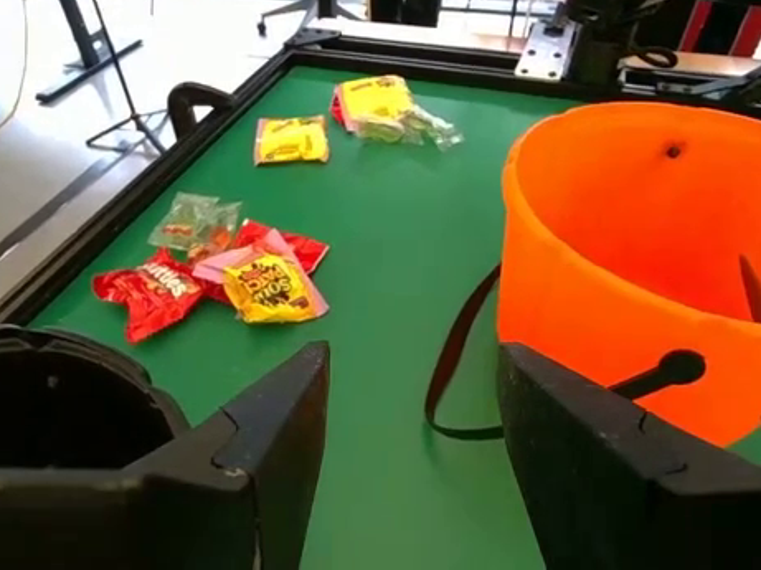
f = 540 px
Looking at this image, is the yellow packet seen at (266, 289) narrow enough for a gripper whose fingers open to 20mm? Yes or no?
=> No
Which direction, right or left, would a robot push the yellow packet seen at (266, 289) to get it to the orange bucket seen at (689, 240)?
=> Right
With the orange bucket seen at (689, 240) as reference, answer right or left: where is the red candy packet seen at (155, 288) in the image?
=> Left
